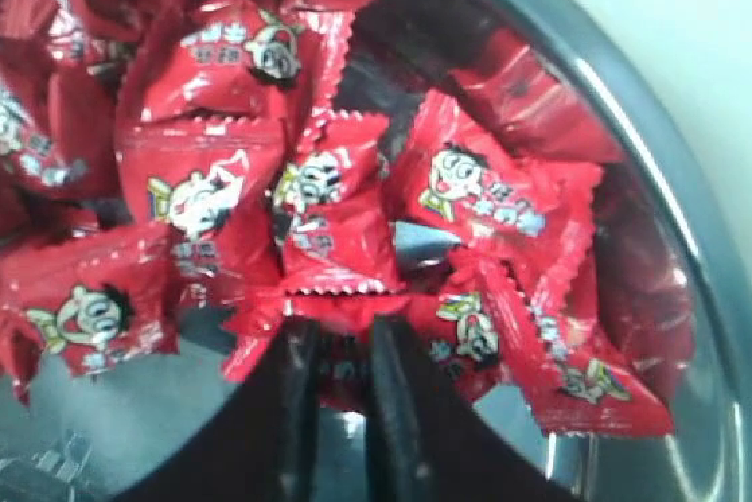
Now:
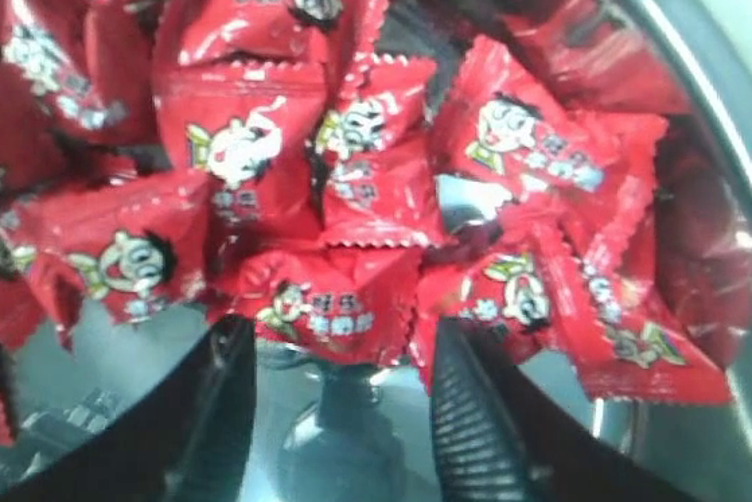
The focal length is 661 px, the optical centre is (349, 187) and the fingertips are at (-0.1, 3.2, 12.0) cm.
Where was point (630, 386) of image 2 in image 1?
[581, 422]
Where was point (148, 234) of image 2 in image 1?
[106, 288]
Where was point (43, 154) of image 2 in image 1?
[4, 211]
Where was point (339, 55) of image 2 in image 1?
[297, 111]
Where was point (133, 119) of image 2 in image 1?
[95, 174]
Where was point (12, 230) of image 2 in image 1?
out of view
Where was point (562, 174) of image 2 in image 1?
[507, 220]
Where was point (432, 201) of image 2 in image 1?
[387, 248]
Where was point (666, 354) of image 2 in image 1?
[611, 390]
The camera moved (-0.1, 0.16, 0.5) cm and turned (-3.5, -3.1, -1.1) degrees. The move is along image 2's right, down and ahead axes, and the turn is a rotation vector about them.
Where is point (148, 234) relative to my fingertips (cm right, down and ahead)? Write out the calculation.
In image 1: (106, 288)
Lens distortion: small
Corrected for the turn = (106, 288) rotated by (3.5, 3.1, 1.1) degrees = (146, 241)
Shift in y = 241 − 234 = 7 px, too small to triangulate
Depth ≈ 11.3 cm
Right of the camera = (x − centre x) × depth / focal length = (148 − 349) × 11.3 / 661 = -3.4 cm
Down from the camera = (y − centre y) × depth / focal length = (234 − 187) × 11.3 / 661 = 0.8 cm
From the fingertips = (right, down, depth) − fingertips = (-3.4, 0.8, 11.3) − (-0.1, 3.2, 12.0) = (-3.3, -2.4, -0.7) cm
Between the fingers? no
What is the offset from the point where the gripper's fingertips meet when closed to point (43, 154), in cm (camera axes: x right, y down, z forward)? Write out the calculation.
In image 1: (4, 211)
Lens distortion: small
Corrected for the turn = (4, 211) rotated by (3.5, 3.1, 1.1) degrees = (48, 164)
Shift in y = 164 − 154 = 10 px
Pixels from centre = 164 − 187 = -23 px
Depth = (focal length × move down − pixels from centre × move ahead) / shift = (661 × 0.16 − (-23) × 0.5) / 10 = (105.76 − (-11.5)) / 10 = 117.26 / 10 = 11.7 cm
Right of the camera = (x − centre x) × depth / focal length = (43 − 349) × 11.7 / 661 = -5.4 cm
Down from the camera = (y − centre y) × depth / focal length = (154 − 187) × 11.7 / 661 = -0.6 cm
From the fingertips = (right, down, depth) − fingertips = (-5.4, -0.6, 11.7) − (-0.1, 3.2, 12.0) = (-5.3, -3.8, -0.3) cm
Between the fingers? no
